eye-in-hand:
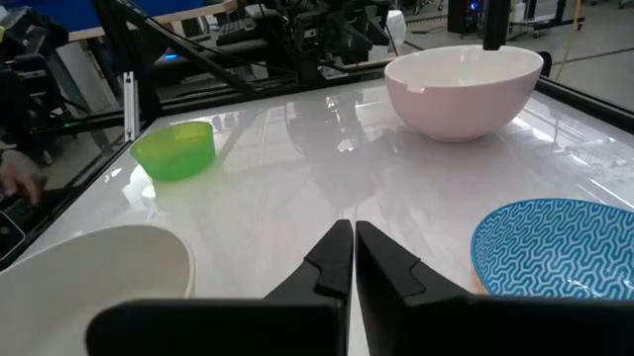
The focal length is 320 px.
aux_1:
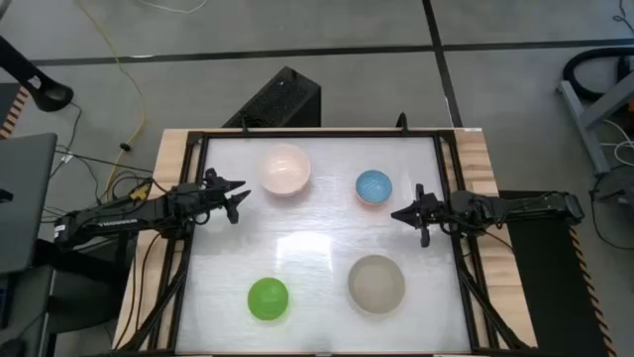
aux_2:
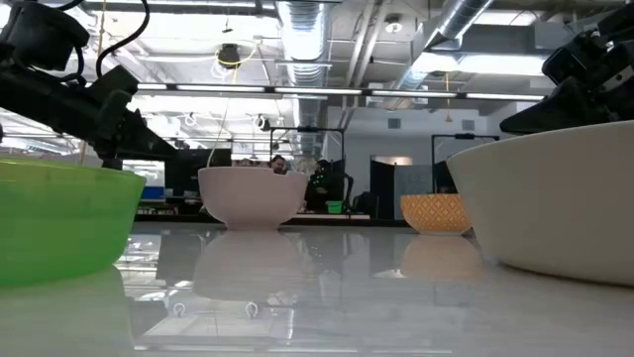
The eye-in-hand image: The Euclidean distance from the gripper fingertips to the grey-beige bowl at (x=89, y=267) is 259 mm.
